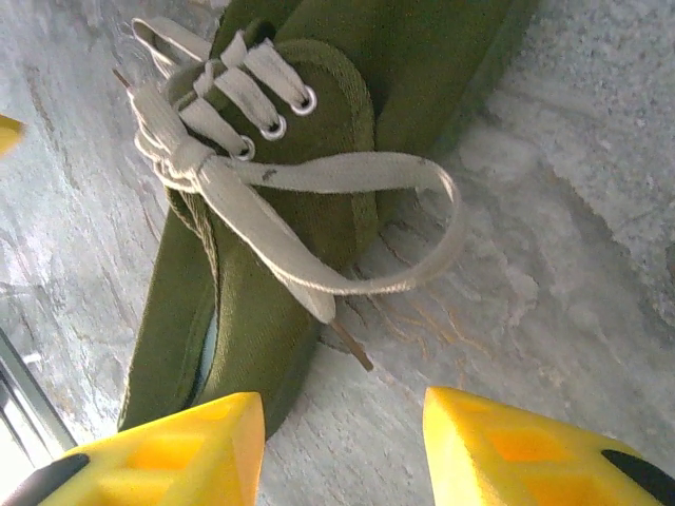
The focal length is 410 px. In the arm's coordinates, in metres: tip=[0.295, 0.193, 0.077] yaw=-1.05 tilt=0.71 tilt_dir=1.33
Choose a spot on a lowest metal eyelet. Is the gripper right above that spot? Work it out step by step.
Lowest metal eyelet: pixel (308, 105)
Going straight down, the gripper lands at: (436, 353)
Error right in the picture ≈ -0.014 m
Error up in the picture ≈ 0.076 m
Picture right, in the arm's axes = (cos(yaw), sin(yaw)) = (cos(-1.05), sin(-1.05)) = (0.498, -0.867)
Picture up, in the arm's axes = (-sin(yaw), cos(yaw)) = (0.867, 0.498)
Move = error right · picture right + error up · picture up = -0.014 · (0.498, -0.867) + 0.076 · (0.867, 0.498) = (0.059, 0.050) m
New position = tip + move = (0.295, 0.193) + (0.059, 0.050) = (0.354, 0.243) m
Distance to move = √(0.059² + 0.050²) = 0.077 m
Lined up (within 0.02 m)? 0.077 ≥ 0.02, so no
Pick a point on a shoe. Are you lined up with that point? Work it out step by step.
Shoe: pixel (285, 134)
Going straight down, the gripper lands at: (436, 353)
Error right in the picture ≈ -0.022 m
Error up in the picture ≈ 0.069 m
Picture right, in the arm's axes = (cos(yaw), sin(yaw)) = (cos(-1.05), sin(-1.05)) = (0.498, -0.867)
Picture up, in the arm's axes = (-sin(yaw), cos(yaw)) = (0.867, 0.498)
Move = error right · picture right + error up · picture up = -0.022 · (0.498, -0.867) + 0.069 · (0.867, 0.498) = (0.049, 0.053) m
New position = tip + move = (0.295, 0.193) + (0.049, 0.053) = (0.344, 0.246) m
Distance to move = √(0.049² + 0.053²) = 0.072 m
Lined up (within 0.02 m)? 0.072 ≥ 0.02, so no
